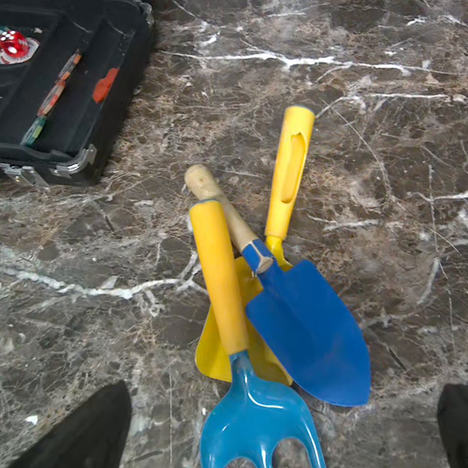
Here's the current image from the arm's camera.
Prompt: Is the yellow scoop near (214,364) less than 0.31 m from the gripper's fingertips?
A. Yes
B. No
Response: A.

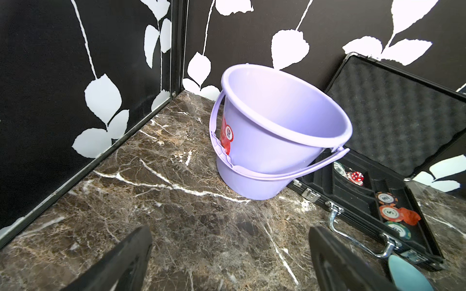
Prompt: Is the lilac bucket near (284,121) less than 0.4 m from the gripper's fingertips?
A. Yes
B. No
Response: A.

